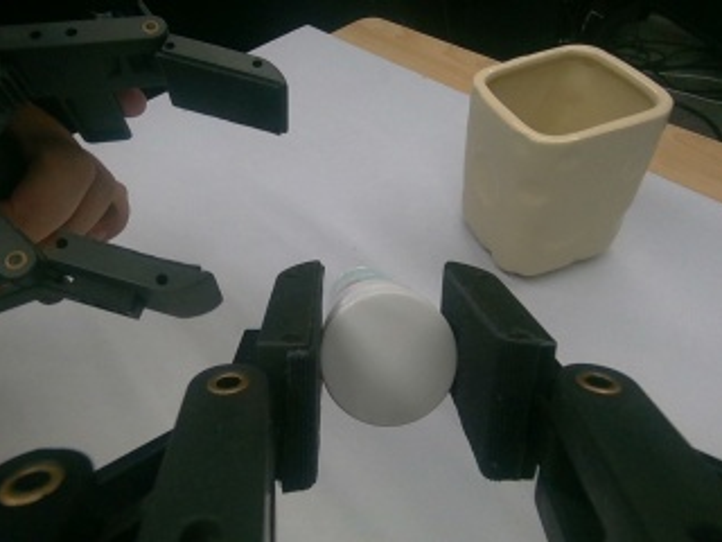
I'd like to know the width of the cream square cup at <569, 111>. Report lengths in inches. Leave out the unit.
3.9

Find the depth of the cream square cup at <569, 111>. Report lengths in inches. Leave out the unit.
11.9

